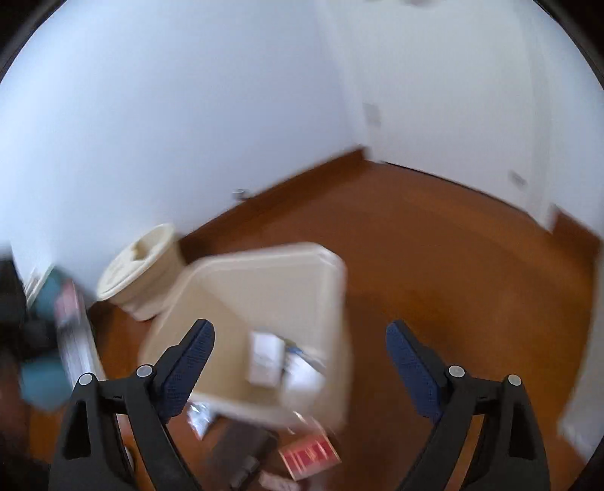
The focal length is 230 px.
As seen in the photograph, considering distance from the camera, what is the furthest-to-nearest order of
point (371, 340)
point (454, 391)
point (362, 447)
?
point (371, 340)
point (362, 447)
point (454, 391)

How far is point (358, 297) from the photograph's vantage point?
19.19 inches

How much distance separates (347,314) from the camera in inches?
18.24

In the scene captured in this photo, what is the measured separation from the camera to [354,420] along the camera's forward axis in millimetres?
303

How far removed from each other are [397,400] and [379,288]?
249 millimetres

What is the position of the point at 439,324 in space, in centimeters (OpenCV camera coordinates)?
(28.5, 13.4, 37.4)

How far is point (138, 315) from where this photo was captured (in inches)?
23.82

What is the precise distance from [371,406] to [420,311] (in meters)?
0.213

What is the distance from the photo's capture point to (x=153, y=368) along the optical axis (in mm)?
67

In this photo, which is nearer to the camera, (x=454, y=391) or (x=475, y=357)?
(x=454, y=391)

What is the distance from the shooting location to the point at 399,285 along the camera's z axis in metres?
0.475

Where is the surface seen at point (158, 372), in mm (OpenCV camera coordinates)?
(-49, 43, 66)

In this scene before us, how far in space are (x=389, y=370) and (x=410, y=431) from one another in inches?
4.77

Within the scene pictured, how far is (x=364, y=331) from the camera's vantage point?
0.424 metres

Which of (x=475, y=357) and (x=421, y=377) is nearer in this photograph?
(x=421, y=377)

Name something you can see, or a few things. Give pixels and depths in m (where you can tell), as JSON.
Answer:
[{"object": "wooden floor", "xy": [453, 264]}, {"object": "red card", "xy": [310, 453], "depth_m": 0.267}, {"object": "white box", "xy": [266, 355]}]

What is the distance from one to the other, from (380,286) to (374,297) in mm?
32

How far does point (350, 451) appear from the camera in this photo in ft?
0.865
